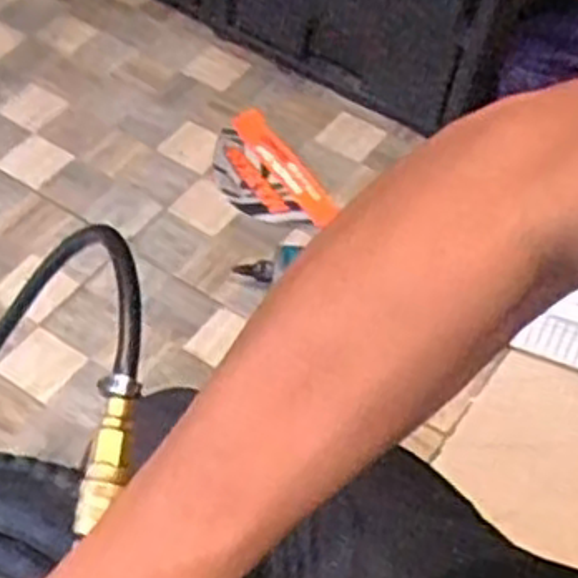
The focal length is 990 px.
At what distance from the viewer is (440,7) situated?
1117 millimetres

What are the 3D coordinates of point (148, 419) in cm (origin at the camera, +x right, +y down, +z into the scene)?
(-9.4, 8.8, 66.5)

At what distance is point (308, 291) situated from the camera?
1.108 feet

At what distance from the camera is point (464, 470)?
0.903 meters

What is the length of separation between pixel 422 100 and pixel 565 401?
0.439 metres

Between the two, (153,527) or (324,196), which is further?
(324,196)

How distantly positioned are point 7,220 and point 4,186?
0.049 metres

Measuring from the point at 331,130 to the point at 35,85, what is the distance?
0.371 meters

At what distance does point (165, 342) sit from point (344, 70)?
42.4cm

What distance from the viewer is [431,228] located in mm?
323

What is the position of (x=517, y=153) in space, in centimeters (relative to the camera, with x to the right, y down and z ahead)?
(7.4, -4.4, 32.5)

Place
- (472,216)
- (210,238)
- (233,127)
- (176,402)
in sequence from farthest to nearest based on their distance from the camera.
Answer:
1. (233,127)
2. (210,238)
3. (176,402)
4. (472,216)

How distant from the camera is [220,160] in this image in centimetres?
116.8

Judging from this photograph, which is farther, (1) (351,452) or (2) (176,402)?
(2) (176,402)

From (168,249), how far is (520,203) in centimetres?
80.2

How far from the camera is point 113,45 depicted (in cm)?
129.5

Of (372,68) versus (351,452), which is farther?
(372,68)

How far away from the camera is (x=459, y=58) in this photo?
1.160m

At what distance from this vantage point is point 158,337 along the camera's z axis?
40.57 inches

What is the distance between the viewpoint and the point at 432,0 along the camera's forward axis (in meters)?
1.115

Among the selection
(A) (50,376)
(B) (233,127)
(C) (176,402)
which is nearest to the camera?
(C) (176,402)

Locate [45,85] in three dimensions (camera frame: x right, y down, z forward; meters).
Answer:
(-0.302, -0.252, 1.234)

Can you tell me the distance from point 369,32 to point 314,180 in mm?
189
